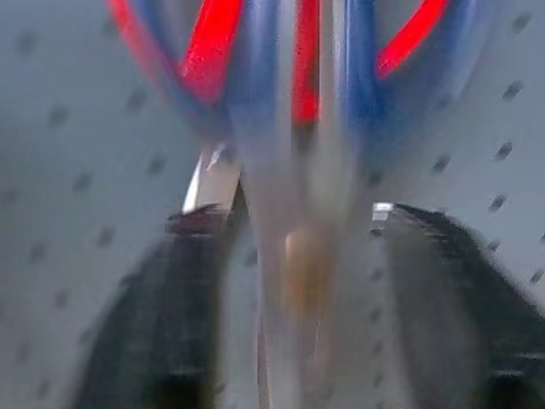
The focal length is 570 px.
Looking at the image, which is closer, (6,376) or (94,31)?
(94,31)

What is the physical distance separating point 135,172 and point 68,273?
5.1 cm

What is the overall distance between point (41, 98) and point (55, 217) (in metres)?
0.044

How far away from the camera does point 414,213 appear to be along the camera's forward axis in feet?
0.347

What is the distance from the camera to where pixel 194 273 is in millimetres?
81

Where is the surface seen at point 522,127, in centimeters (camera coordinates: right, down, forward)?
(9.0, -2.8, 20.6)

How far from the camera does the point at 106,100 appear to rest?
170 mm

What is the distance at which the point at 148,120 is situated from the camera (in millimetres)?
175

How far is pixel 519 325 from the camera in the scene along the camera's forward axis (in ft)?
0.248

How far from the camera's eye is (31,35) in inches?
6.12

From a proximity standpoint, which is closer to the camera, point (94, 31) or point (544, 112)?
point (94, 31)

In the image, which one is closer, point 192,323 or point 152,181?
point 192,323

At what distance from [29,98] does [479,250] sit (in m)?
0.135

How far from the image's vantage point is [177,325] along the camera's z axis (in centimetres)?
7.2

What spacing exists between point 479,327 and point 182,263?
0.041 m

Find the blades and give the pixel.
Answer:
[294,260]

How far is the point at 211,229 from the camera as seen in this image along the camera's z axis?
0.302ft

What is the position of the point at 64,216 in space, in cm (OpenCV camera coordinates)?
(-7.1, 0.4, 19.2)
